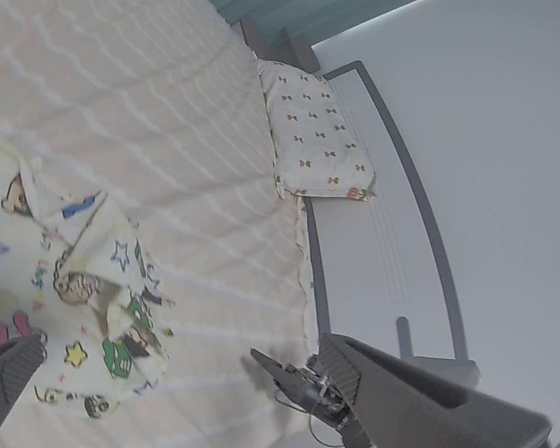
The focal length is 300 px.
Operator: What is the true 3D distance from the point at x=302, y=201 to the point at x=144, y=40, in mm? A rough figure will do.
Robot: 872 mm
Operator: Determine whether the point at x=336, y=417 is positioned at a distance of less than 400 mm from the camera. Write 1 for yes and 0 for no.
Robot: 0
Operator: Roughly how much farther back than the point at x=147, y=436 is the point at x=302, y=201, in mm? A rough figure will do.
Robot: 939 mm
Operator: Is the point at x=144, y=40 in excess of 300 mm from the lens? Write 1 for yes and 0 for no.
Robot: 1
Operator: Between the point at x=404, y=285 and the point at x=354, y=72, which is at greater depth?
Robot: the point at x=354, y=72
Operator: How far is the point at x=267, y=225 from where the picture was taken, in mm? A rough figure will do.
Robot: 771 mm
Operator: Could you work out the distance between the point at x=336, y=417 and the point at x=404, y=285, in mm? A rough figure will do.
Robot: 615 mm
